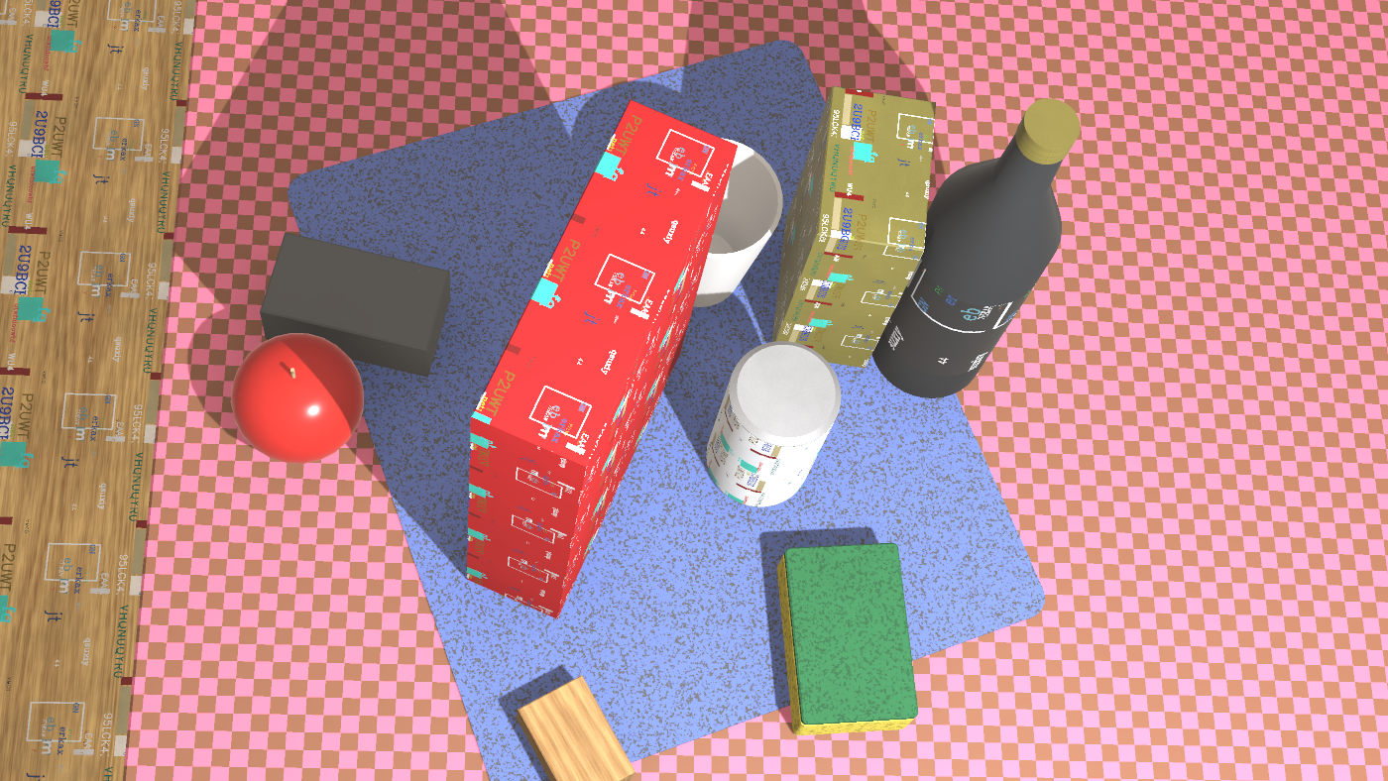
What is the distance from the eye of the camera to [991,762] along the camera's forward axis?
1243 mm

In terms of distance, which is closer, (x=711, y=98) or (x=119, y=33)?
(x=711, y=98)

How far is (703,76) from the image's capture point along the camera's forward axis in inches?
54.81

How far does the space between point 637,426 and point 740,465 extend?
0.217 feet

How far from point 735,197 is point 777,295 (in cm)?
7.4

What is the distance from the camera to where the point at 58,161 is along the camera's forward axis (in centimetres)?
228.4

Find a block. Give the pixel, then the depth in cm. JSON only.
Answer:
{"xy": [358, 302], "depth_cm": 125.4}

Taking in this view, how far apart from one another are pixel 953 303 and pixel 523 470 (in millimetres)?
306

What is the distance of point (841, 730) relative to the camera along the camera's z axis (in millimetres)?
1229

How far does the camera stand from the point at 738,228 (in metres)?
1.323

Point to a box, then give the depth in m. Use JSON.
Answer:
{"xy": [855, 224], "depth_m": 1.160}

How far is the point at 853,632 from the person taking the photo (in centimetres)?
122.2

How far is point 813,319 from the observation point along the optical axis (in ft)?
4.149

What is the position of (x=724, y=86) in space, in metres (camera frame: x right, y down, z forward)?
(0.021, -0.208, 1.391)

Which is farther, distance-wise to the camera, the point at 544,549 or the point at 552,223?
the point at 552,223

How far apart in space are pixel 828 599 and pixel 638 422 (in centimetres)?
15.7

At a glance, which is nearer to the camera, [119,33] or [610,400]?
[610,400]

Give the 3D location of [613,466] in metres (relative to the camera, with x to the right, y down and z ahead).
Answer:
(-0.046, 0.043, 1.153)

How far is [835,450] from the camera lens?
1.304 meters
